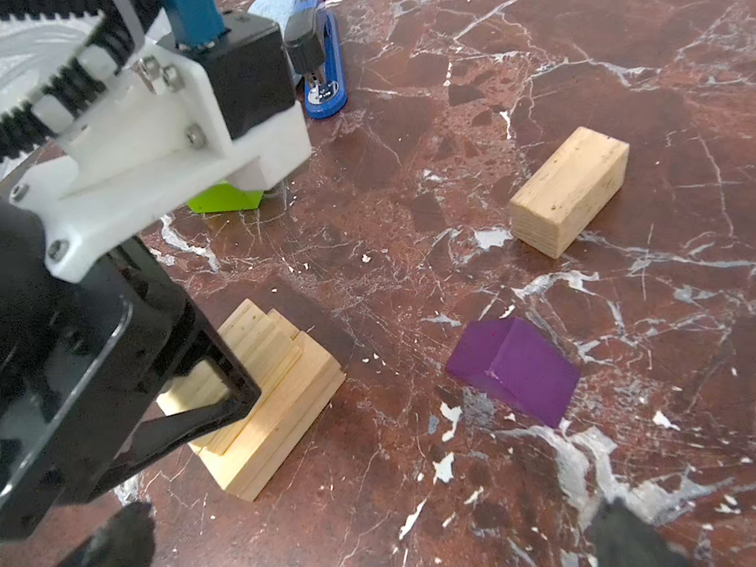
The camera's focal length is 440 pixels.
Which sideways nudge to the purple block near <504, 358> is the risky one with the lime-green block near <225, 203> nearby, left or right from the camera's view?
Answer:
left
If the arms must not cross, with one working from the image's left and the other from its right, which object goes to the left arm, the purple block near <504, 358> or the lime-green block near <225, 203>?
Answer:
the lime-green block
